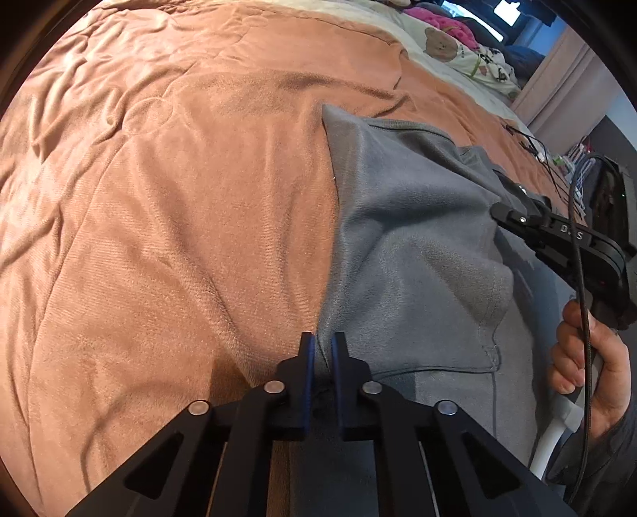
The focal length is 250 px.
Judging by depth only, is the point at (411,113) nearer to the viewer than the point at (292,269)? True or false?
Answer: false
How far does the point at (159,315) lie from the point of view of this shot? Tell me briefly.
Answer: The point at (159,315) has a depth from the camera of 10.4 cm.
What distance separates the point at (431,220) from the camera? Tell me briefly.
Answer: The point at (431,220) is at a depth of 15.9 cm.
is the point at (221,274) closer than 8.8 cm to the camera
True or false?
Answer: false
